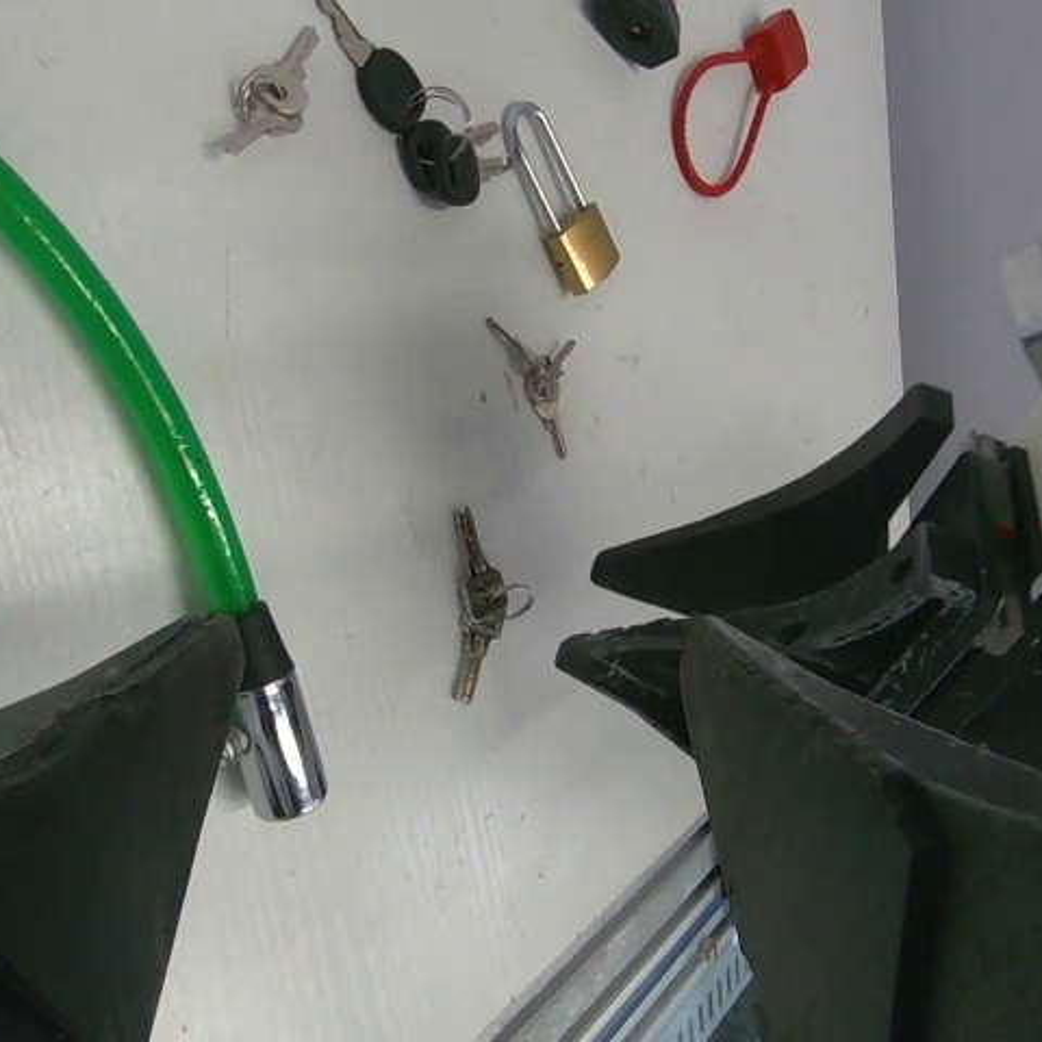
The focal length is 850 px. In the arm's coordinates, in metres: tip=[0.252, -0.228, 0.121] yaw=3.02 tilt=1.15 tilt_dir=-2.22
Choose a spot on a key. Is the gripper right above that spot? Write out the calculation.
Key: at (387, 81)
Where the gripper would land: (157, 607)
Error right in the image ≈ 0.067 m
Error up in the image ≈ 0.162 m
Image right, in the arm's axes = (cos(yaw), sin(yaw)) = (cos(3.02), sin(3.02)) = (-0.993, 0.121)
Image up, in the arm's axes = (-sin(yaw), cos(yaw)) = (-0.121, -0.993)
Move = error right × image right + error up × image up = 0.067 × (-0.993, 0.121) + 0.162 × (-0.121, -0.993) = (-0.086, -0.153) m
Target = tip + move = (0.252, -0.228) + (-0.086, -0.153) = (0.166, -0.381) m
Length of the move = √((-0.086)² + (-0.153)²) = 0.176 m
Lined up (within 0.02 m)? 0.176 ≥ 0.02, so no
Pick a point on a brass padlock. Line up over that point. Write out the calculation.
Brass padlock: at (578, 244)
Where the gripper would land: (157, 607)
Error right in the image ≈ 0.163 m
Error up in the image ≈ 0.136 m
Image right, in the arm's axes = (cos(yaw), sin(yaw)) = (cos(3.02), sin(3.02)) = (-0.993, 0.121)
Image up, in the arm's axes = (-sin(yaw), cos(yaw)) = (-0.121, -0.993)
Move = error right × image right + error up × image up = 0.163 × (-0.993, 0.121) + 0.136 × (-0.121, -0.993) = (-0.178, -0.115) m
Target = tip + move = (0.252, -0.228) + (-0.178, -0.115) = (0.074, -0.343) m
Length of the move = √((-0.178)² + (-0.115)²) = 0.212 m
Already lined up (within 0.02 m)? 0.212 ≥ 0.02, so no
